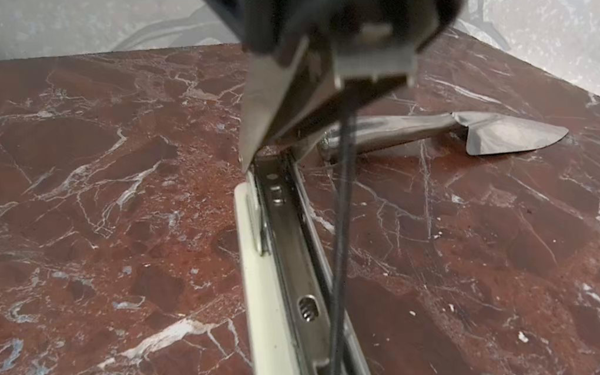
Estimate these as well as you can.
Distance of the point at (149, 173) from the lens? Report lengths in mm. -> 319 millimeters
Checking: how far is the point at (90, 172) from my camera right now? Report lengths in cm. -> 31.7 centimeters
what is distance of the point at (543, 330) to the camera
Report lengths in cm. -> 21.6 centimeters
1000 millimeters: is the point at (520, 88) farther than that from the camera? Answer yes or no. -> no
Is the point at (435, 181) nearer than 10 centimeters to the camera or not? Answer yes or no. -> no
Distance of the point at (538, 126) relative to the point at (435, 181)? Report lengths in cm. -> 16.6 centimeters
